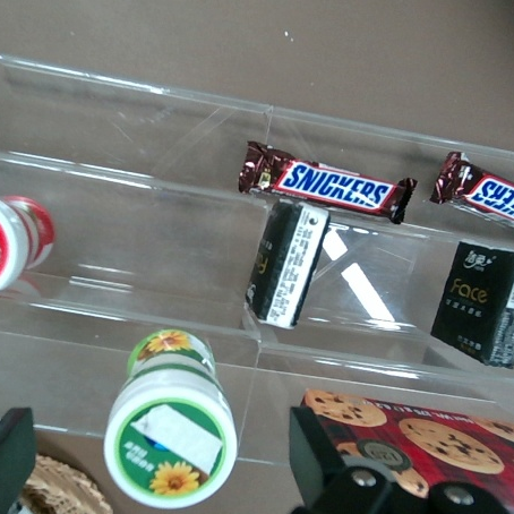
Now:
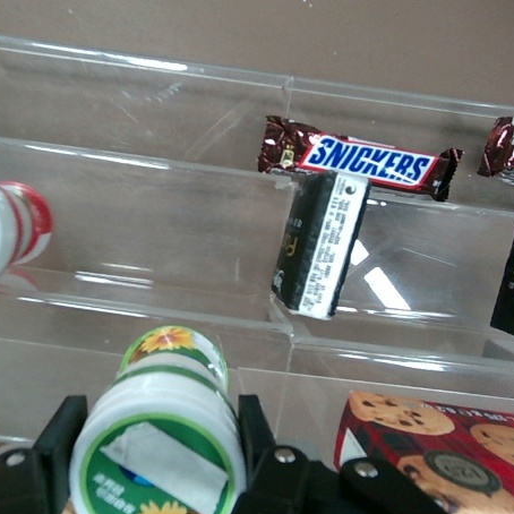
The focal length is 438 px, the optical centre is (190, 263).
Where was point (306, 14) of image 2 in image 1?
[287, 47]
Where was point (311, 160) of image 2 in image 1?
[286, 183]
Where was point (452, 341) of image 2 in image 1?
[402, 346]
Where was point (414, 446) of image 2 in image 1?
[351, 435]
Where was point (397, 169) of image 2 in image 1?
[361, 194]
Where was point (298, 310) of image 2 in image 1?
[266, 320]
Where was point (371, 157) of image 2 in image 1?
[339, 183]
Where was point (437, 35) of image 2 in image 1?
[402, 74]
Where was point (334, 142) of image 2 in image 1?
[306, 168]
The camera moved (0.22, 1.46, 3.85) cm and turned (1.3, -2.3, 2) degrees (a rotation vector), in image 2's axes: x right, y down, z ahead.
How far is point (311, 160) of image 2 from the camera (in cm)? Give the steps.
Same point in image 1: (286, 183)
Lens distortion: small
Corrected for the turn = (286, 183) rotated by (-1.3, 2.3, -2) degrees = (301, 189)
Parallax in y = 189 - 160 = 29 px
Pixels from centre = 189 - 263 = -74 px
Depth = (focal length * move down - pixels from centre * move ahead) / parallax = (438 * 1.46 - (-74) * 3.85) / 29 = (639.48 - (-284.9)) / 29 = 924.38 / 29 = 31.9 cm
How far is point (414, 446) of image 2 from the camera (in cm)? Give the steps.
Same point in image 1: (351, 435)
Lens distortion: small
Corrected for the turn = (351, 435) rotated by (-1.3, 2.3, -2) degrees = (379, 443)
Parallax in x = 379 - 414 = -35 px
Pixels from centre = 379 - 190 = 189 px
Depth = (focal length * move right - pixels from centre * move ahead) / parallax = (438 * 0.22 - 189 * 3.85) / (-35) = (96.36 - 727.65) / (-35) = -631.29 / (-35) = 18.0 cm
